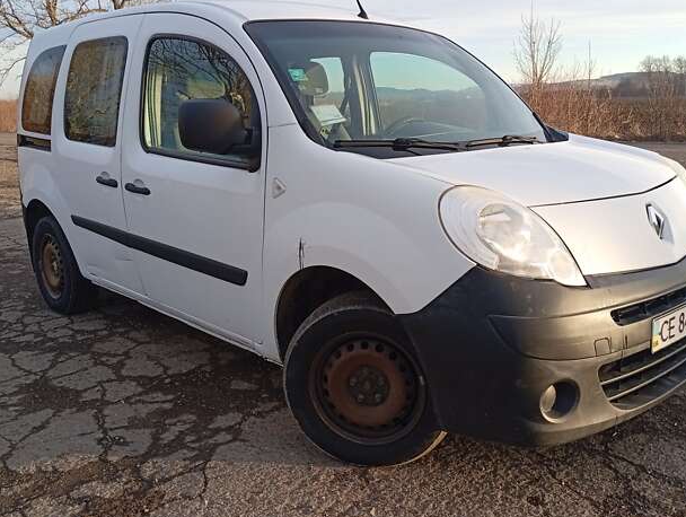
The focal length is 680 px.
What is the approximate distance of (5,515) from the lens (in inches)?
93.4

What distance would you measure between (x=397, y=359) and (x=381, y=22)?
1961 mm

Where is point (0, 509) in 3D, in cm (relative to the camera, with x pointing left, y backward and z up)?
(118, -241, -86)

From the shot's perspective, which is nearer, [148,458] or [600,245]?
[600,245]

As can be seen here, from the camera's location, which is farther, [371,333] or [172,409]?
[172,409]

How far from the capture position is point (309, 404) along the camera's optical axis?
2.62 meters

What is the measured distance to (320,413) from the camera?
2.62 m

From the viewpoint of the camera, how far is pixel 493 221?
2.20m

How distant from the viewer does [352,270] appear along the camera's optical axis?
2.41 m

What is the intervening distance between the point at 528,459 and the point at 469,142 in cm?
129

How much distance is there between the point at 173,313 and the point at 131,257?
0.41m

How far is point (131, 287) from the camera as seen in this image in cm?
380

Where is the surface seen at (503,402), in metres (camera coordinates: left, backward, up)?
(-0.51, -2.16, -0.45)

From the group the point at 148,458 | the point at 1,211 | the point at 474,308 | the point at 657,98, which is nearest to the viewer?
the point at 474,308

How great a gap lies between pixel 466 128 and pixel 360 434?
1437mm

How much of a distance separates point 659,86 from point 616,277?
2061cm

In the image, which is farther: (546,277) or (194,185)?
(194,185)

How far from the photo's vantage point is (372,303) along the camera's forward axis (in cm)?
241

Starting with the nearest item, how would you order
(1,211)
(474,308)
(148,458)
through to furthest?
(474,308)
(148,458)
(1,211)

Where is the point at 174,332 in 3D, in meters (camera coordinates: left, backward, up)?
(1.02, -4.19, -0.45)

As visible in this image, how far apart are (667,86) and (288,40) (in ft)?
66.5

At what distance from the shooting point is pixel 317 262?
2.54m

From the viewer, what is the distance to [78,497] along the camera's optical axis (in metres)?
2.46
